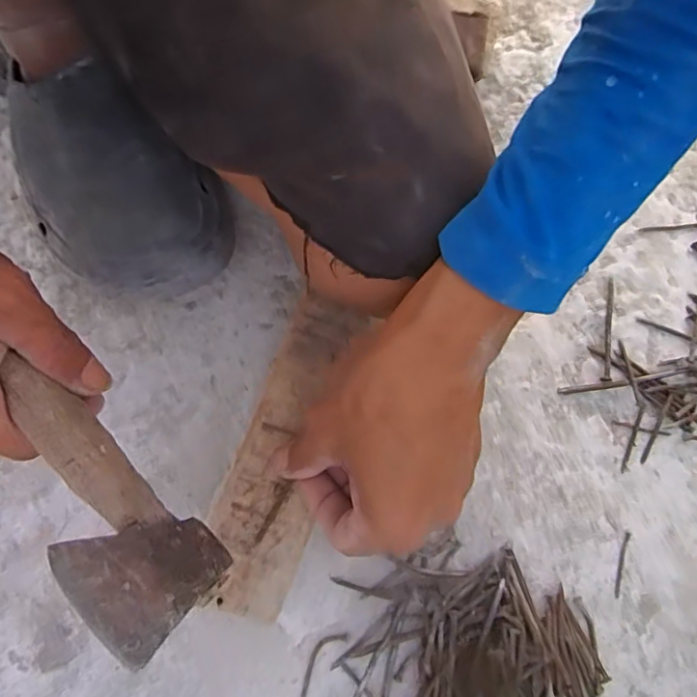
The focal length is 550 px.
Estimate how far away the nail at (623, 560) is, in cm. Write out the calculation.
Edges: (627, 530), (615, 598)
Physical span ≈ 4.1 cm
Span in the image = √((627 − 615)² + (598 − 530)²) = 69 px
Depth = focal length × physical span ÷ span in the image = 550 × 4.1 ÷ 69 = 32.7 cm
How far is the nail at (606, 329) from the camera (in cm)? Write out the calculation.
Edges: (610, 277), (605, 382)
Physical span ≈ 7.1 cm
Span in the image = √((610 − 605)² + (382 − 277)²) = 105 px
Depth = focal length × physical span ÷ span in the image = 550 × 7.1 ÷ 105 = 37.2 cm
